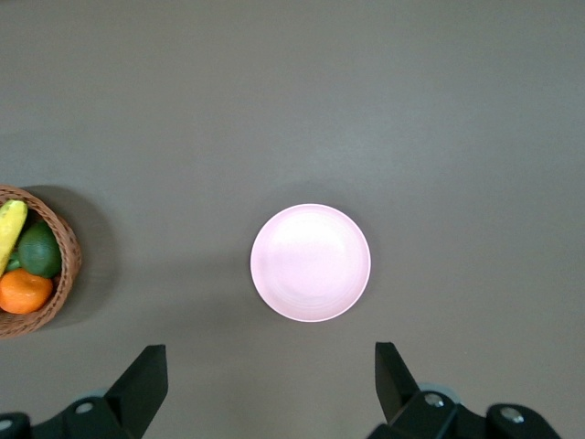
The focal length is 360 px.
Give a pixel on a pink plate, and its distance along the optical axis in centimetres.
(311, 262), 60 cm
